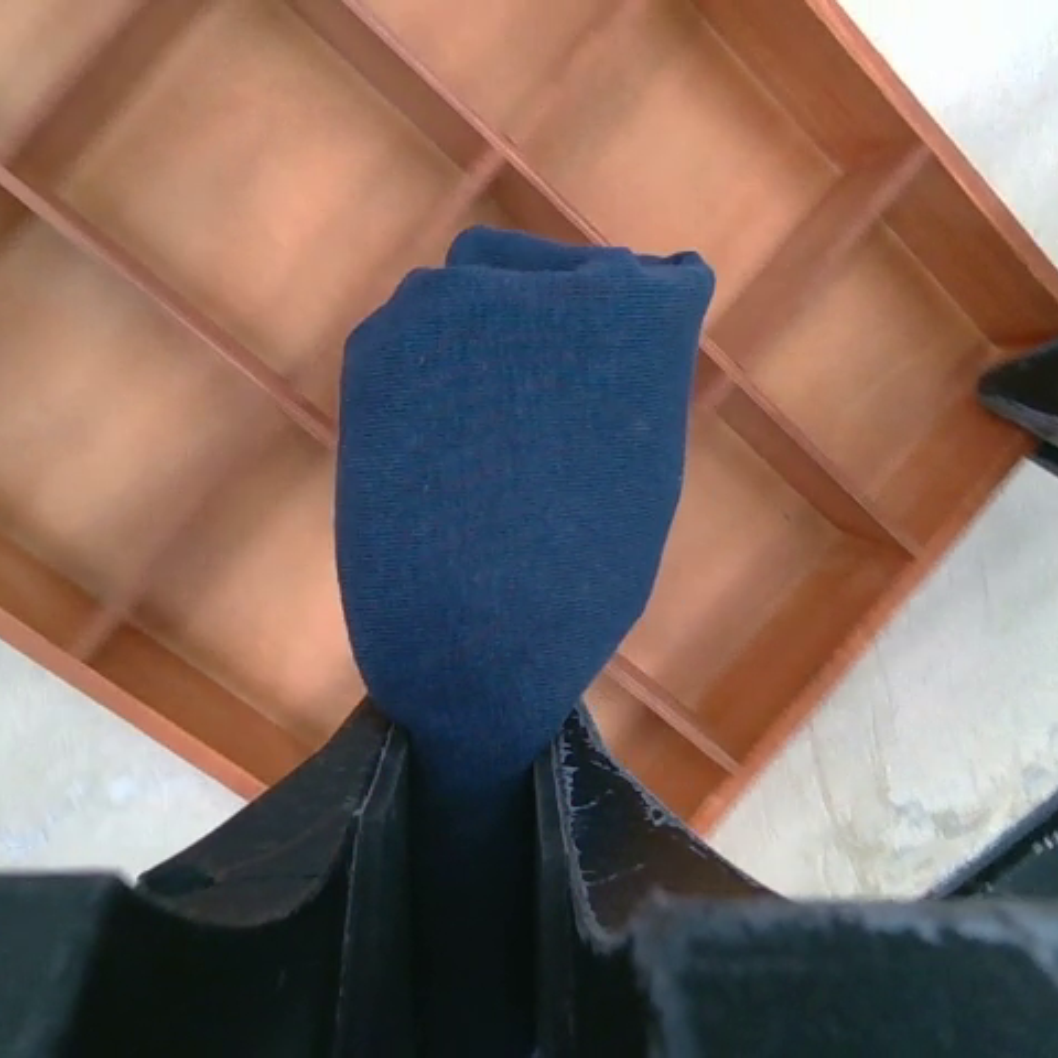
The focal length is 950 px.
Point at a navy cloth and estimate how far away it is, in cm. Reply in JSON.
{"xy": [519, 364], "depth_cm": 10.9}
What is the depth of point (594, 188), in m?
0.29
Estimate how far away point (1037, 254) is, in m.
0.28
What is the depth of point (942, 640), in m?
0.35
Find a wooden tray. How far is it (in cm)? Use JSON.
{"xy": [5, 232], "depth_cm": 25.4}
